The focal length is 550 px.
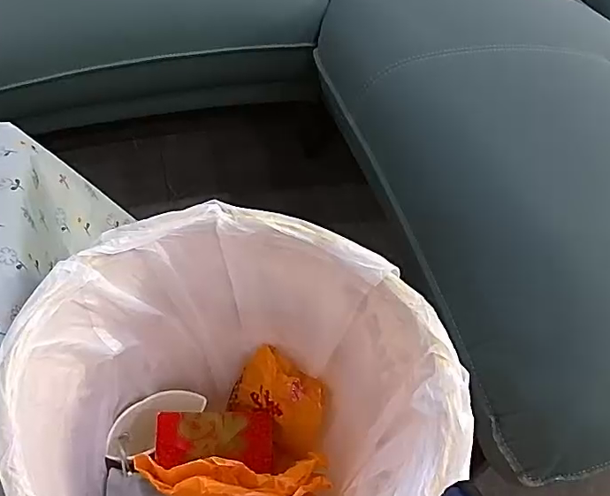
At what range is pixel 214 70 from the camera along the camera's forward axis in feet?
2.78

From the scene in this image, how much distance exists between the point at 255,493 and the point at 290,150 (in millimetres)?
909

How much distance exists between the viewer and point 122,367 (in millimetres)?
363

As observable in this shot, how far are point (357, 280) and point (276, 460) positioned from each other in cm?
16.7

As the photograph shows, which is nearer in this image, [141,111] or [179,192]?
[141,111]

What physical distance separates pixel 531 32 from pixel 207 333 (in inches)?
27.12

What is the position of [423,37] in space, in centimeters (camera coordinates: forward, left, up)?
(71.1, -17.0, 29.3)

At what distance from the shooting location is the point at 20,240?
0.36 metres

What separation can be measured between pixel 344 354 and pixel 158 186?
75.8 cm

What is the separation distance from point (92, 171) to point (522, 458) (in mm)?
942

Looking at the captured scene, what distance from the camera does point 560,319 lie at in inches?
17.08

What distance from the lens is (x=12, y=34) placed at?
0.72 m

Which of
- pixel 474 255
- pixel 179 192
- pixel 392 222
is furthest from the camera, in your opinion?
pixel 179 192

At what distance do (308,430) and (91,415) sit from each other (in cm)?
16.1

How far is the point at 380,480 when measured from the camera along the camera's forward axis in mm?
316

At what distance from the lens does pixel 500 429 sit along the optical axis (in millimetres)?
440

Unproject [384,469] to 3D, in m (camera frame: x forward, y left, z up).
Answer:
(0.316, -0.052, -0.133)

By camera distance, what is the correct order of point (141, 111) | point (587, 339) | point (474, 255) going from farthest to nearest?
point (141, 111)
point (474, 255)
point (587, 339)

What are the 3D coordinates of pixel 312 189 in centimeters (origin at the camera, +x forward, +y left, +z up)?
(107.8, -1.6, 11.5)

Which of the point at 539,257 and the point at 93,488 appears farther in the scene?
the point at 539,257

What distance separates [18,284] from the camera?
330 millimetres

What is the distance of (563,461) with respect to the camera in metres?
0.41

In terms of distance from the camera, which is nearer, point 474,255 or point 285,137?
point 474,255
